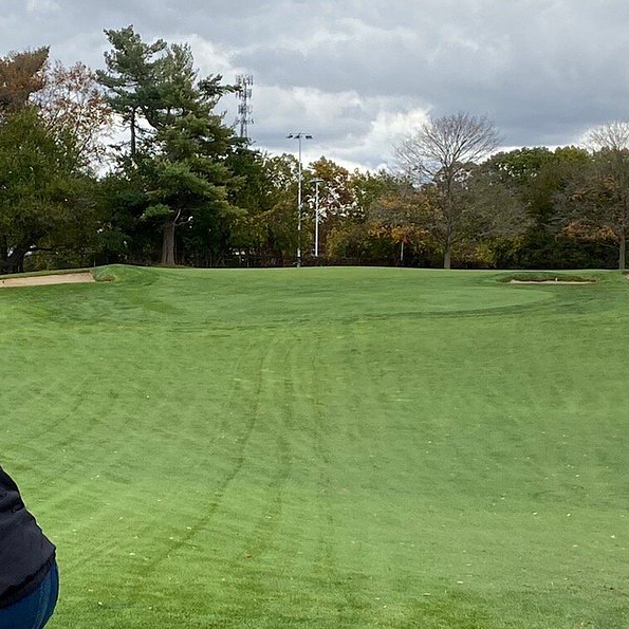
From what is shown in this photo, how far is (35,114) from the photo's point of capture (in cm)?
5754

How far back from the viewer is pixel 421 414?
23.6 meters

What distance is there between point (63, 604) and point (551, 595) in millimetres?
5067

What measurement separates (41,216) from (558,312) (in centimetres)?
2932

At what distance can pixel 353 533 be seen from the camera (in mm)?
13790

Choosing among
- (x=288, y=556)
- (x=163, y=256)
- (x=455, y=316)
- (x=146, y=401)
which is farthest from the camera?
(x=163, y=256)

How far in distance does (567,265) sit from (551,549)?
62.4 meters

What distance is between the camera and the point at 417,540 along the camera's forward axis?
13.5 metres

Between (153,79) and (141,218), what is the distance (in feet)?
41.7

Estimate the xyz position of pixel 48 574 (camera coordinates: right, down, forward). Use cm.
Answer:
(-95, 93, 361)

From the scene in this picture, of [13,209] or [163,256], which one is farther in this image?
[163,256]

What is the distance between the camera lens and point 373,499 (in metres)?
16.7

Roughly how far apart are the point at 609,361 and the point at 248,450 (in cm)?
1191

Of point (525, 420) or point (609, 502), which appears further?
point (525, 420)

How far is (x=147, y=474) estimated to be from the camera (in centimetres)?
1768

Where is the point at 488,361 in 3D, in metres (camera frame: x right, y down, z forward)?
(4.63, 1.26, 28.22)

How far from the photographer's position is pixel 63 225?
5527cm

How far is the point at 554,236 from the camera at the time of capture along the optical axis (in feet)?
245

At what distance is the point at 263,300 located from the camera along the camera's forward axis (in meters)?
37.9

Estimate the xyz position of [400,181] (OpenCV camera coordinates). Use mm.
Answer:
(5596, -8781, 70359)

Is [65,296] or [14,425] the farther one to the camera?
[65,296]

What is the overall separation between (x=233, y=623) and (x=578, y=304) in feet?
91.2

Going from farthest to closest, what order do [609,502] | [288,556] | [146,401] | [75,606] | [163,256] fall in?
[163,256], [146,401], [609,502], [288,556], [75,606]
